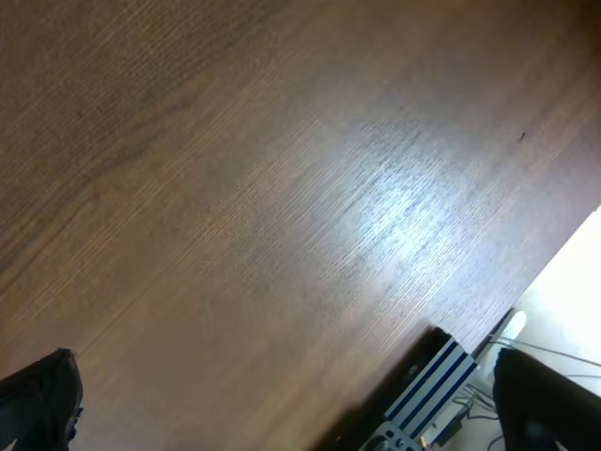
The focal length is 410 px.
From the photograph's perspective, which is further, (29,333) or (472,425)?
(472,425)

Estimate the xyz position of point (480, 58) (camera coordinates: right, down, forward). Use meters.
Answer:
(0.167, -0.156, 0.386)

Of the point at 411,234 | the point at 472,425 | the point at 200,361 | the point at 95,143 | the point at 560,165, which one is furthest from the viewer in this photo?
the point at 472,425

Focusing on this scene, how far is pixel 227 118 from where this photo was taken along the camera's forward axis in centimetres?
30.8

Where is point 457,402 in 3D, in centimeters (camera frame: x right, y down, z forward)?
(16.9, 19.1, 44.7)

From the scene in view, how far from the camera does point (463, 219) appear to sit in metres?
0.419

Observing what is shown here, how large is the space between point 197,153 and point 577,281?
1.636 ft

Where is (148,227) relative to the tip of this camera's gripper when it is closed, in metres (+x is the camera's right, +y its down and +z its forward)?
(-0.110, -0.033, 0.208)

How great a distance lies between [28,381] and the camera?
0.242ft

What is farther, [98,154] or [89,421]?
[89,421]

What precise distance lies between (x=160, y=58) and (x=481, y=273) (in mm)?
374

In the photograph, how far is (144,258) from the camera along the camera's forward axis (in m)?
0.306

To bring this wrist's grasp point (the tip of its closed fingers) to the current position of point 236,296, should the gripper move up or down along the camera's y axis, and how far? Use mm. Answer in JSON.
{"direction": "down", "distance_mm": 25}

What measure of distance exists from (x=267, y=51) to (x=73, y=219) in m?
0.191

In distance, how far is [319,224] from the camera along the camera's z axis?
35.8cm

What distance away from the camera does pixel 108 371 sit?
1.028 ft

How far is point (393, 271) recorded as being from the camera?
399mm

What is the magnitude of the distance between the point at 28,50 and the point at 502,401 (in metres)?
0.313

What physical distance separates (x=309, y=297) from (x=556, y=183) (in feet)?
1.002

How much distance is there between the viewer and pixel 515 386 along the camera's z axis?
0.088m

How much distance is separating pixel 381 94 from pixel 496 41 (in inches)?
5.25

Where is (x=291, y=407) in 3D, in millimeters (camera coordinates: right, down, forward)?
(-9, 173, 386)

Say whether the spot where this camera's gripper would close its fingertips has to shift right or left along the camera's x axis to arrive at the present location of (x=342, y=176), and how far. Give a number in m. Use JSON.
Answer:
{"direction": "right", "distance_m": 0.042}

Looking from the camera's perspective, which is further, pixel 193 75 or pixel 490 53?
pixel 490 53

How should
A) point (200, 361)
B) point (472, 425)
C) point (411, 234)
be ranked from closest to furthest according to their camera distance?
point (200, 361), point (411, 234), point (472, 425)

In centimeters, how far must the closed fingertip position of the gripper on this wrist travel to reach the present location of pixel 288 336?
28.3

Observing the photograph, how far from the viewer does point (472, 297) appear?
17.52 inches
